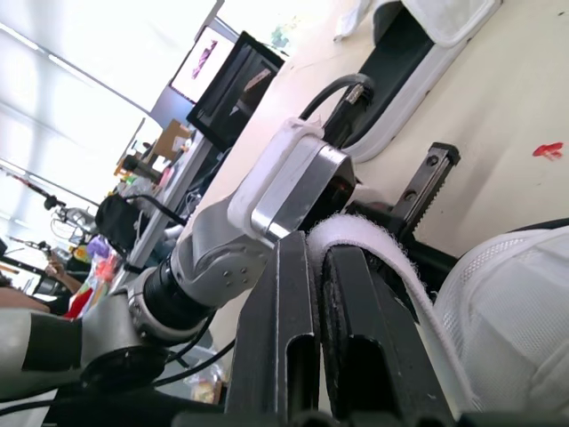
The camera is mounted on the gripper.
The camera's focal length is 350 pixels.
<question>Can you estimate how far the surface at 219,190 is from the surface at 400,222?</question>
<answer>The Euclidean distance from the surface at 400,222 to the surface at 219,190 measures 20.5 in.</answer>
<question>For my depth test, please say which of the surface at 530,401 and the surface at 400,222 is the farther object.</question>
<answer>Looking at the surface at 530,401 and the surface at 400,222, the one further back is the surface at 400,222.</answer>
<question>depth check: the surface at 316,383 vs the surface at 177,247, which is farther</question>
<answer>From the camera's viewpoint, the farther of the surface at 316,383 and the surface at 177,247 is the surface at 177,247.</answer>
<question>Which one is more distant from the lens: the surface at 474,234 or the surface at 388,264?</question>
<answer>Measured from the camera, the farther of the surface at 474,234 and the surface at 388,264 is the surface at 474,234.</answer>
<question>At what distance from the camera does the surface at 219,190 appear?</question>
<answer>From where the picture was taken, the surface at 219,190 is about 25.4 in away.</answer>
